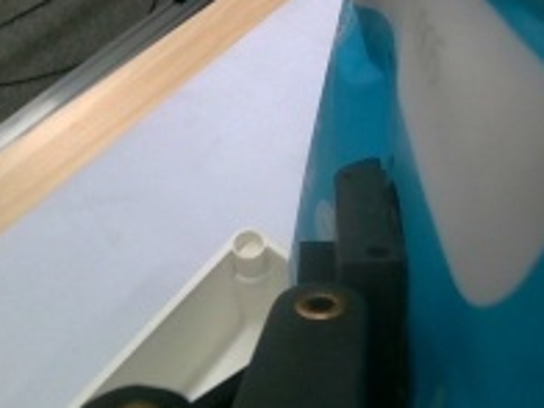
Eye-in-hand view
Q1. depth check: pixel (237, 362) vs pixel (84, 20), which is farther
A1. Pixel (84, 20).

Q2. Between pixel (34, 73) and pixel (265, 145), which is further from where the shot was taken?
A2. Pixel (34, 73).

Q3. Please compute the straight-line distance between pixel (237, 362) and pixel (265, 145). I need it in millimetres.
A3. ~168 mm.

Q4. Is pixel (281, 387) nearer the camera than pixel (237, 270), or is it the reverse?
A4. Pixel (281, 387).

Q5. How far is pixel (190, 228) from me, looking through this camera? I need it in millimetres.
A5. ~427 mm.

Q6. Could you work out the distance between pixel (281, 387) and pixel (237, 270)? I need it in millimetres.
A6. ~277 mm.

